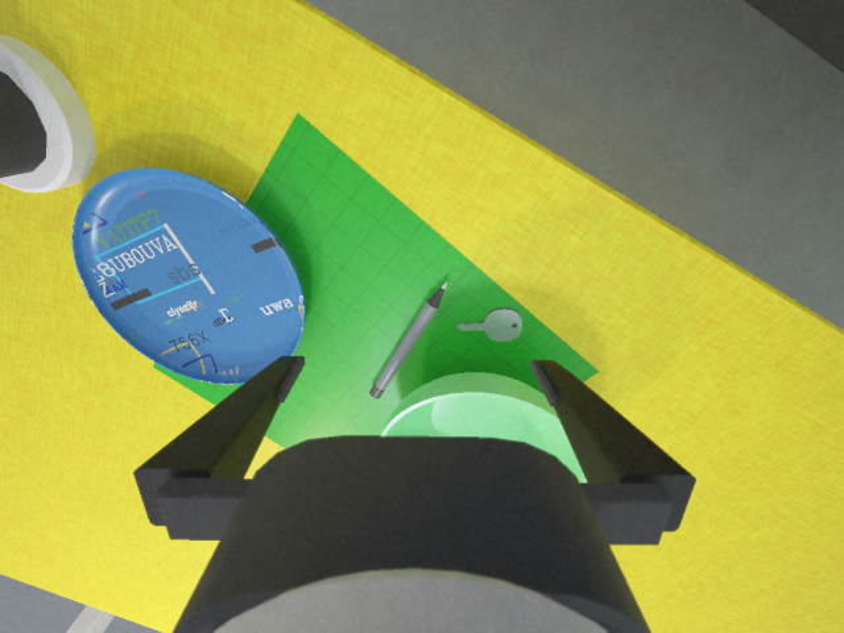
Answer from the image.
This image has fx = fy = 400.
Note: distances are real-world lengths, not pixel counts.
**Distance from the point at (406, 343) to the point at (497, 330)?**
Approximately 6.8 centimetres

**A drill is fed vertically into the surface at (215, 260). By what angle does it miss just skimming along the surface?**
Approximately 90 deg

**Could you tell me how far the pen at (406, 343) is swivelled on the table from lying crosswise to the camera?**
Approximately 62 deg

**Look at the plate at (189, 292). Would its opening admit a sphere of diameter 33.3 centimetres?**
No

